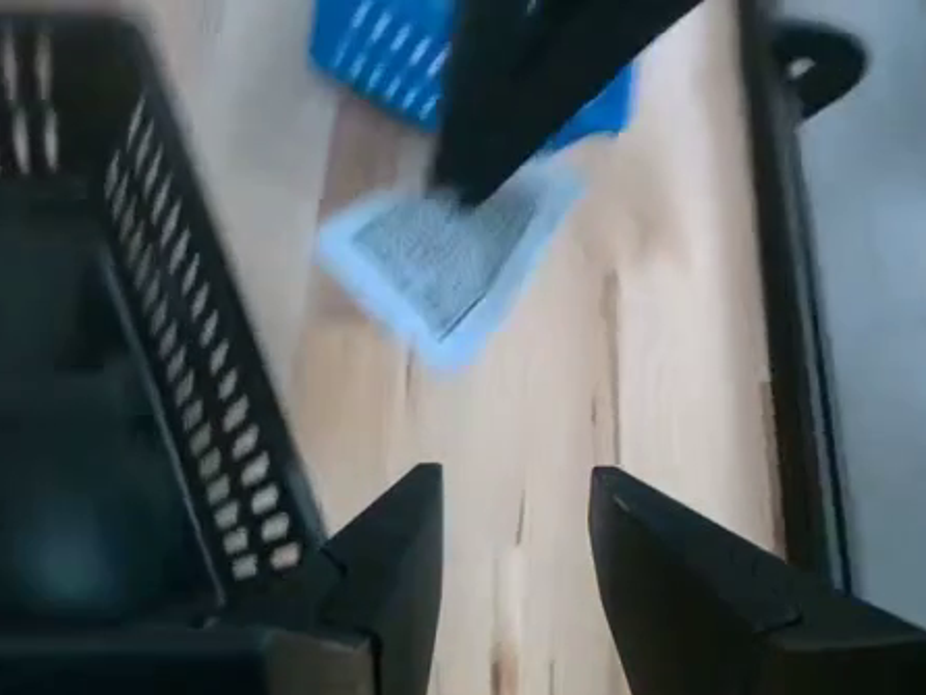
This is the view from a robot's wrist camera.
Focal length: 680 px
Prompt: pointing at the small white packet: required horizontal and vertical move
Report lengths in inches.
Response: Jog 0.5 inches to the left and 1.4 inches up.

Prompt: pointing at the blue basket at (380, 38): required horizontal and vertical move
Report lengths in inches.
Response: Jog 1.4 inches to the left and 3.2 inches up.

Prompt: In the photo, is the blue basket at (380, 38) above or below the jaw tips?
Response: In the photo, the blue basket at (380, 38) is above the jaw tips.

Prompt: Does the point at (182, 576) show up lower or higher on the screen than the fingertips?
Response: The point at (182, 576) is lower in the image.

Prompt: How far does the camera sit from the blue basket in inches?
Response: The depth is 8.5 inches.

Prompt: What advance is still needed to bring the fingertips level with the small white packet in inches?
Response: That'd be 0.2 inches.

